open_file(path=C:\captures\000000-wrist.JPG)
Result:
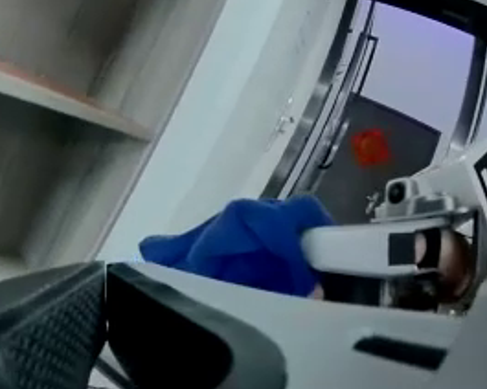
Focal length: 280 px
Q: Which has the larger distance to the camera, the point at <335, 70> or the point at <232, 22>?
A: The point at <335, 70>.
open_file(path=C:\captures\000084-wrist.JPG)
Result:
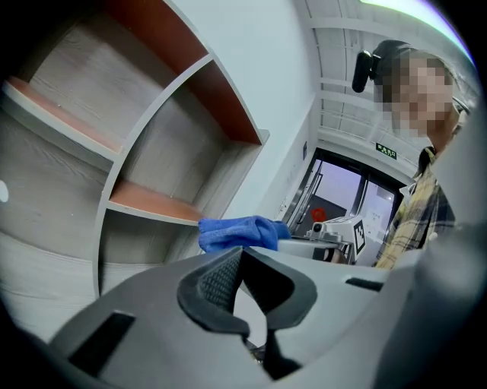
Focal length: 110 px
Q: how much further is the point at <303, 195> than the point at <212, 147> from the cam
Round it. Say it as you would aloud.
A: One hundred seventy-six centimetres.
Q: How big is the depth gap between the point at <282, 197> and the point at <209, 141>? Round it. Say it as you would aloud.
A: One hundred six centimetres.
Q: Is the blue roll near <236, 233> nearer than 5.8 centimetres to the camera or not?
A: No.
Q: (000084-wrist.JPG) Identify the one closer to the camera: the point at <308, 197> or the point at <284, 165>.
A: The point at <284, 165>.
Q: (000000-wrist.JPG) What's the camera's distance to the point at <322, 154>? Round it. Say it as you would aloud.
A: Two hundred sixty-six centimetres.
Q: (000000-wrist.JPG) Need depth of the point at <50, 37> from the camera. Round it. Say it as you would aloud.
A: Twenty-two centimetres.
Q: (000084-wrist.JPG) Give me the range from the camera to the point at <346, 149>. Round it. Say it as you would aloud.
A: One hundred sixty-five centimetres.
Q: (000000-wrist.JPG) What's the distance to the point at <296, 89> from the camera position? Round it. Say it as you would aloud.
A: One hundred sixty-three centimetres.
